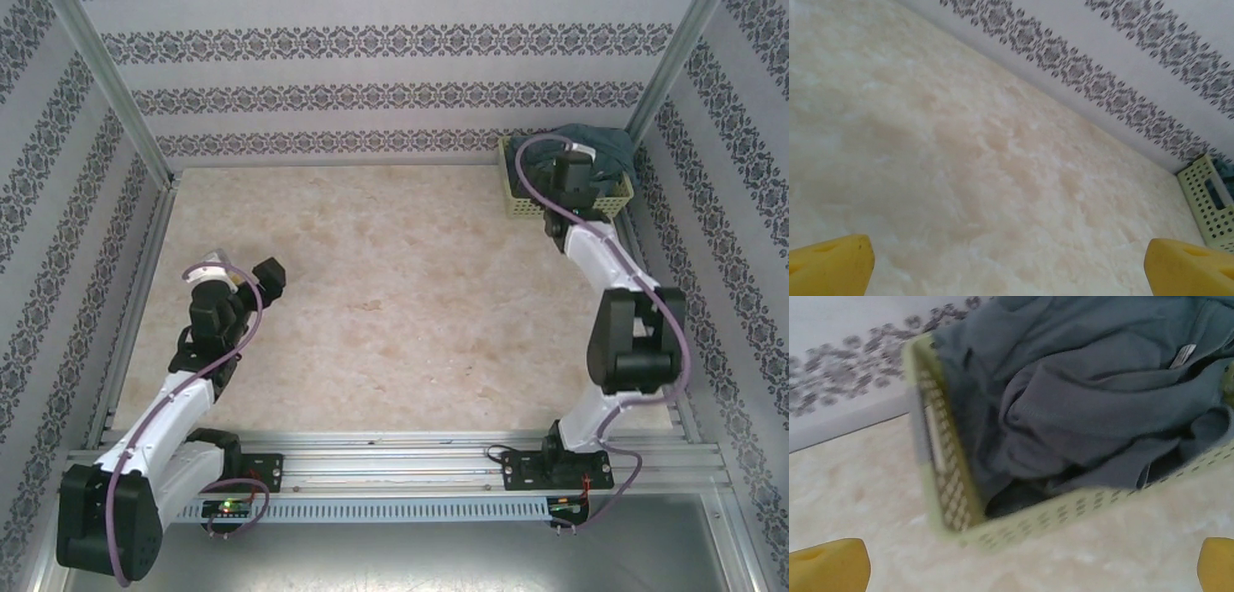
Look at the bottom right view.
The small white label at 1183,353: lateral and vertical shift needed to align the TCP?
A. right: 12.6 cm, up: 0.7 cm
B. left: 12.6 cm, up: 0.7 cm
A
How much do the fingers need to go left or right to get in line with the pale green perforated basket at 951,493?
A. left: 6.2 cm
B. right: 6.2 cm
A
gripper to the inside-out t-shirt at 1100,382: go left or go right?
A. left
B. right
B
Approach-axis distance from fingertips to the inside-out t-shirt at 1100,382, please.
A. 53.7 cm
B. 8.4 cm
C. 15.6 cm
D. 28.9 cm
C
How far forward must the end effector still travel before its fingertips draw even with the pale green perforated basket at 951,493?
A. 7.0 cm
B. 14.2 cm
C. 28.8 cm
B
what is distance of the small white label at 1183,353 to the camera
A. 27.7 cm
B. 48.0 cm
A
